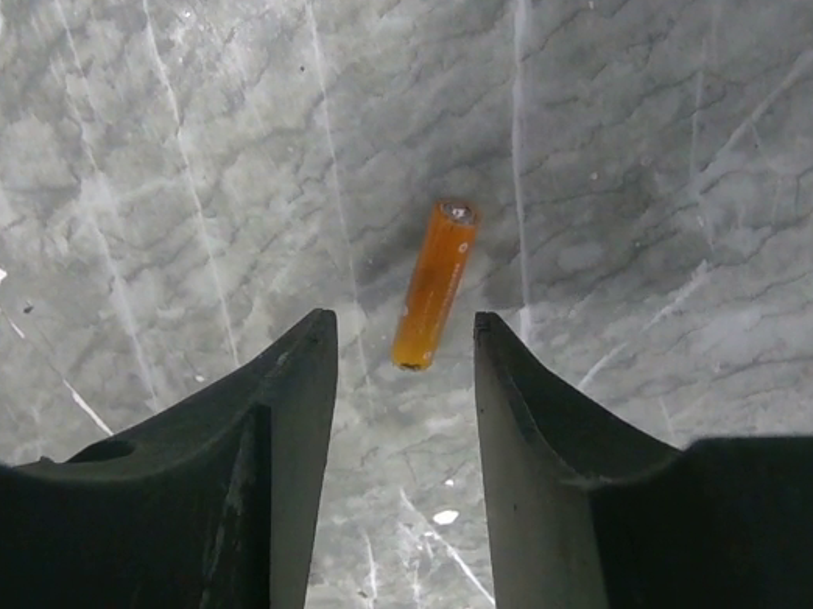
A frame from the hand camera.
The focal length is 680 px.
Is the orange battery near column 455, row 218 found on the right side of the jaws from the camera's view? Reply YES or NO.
YES
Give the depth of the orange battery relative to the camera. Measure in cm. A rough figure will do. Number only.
14
